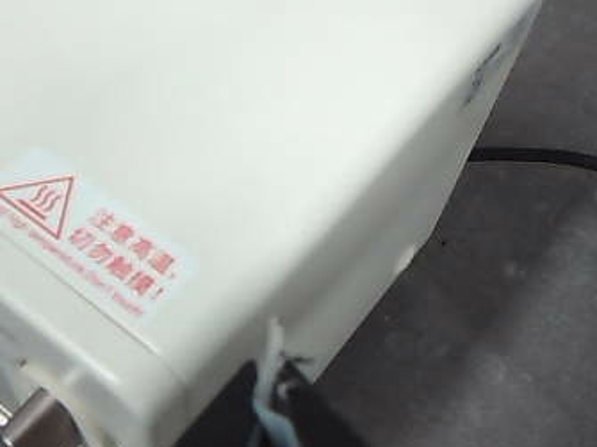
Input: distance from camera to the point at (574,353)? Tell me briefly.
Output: Roughly 16.6 inches.
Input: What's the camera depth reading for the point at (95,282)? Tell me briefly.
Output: 7.2 inches, roughly.
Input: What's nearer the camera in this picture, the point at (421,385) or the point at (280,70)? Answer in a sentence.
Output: The point at (280,70) is closer to the camera.
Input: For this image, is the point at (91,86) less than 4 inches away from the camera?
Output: no
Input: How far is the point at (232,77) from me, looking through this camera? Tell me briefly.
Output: Somewhere near 8.6 inches.
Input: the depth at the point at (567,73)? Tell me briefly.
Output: Roughly 20.9 inches from the viewpoint.
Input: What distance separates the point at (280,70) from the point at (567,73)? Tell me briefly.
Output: About 14.2 inches.
